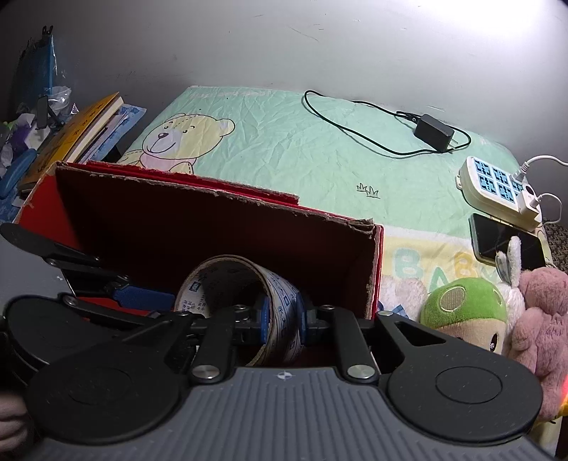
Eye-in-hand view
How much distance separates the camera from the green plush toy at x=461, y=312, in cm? 15.0 centimeters
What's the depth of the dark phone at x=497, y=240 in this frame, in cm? 27.4 centimeters
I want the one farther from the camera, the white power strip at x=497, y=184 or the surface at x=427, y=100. the surface at x=427, y=100
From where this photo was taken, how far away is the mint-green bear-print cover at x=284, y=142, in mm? 360 millimeters
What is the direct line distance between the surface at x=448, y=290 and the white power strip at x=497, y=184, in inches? 10.2 inches
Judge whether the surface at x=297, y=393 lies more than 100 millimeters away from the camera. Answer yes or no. no
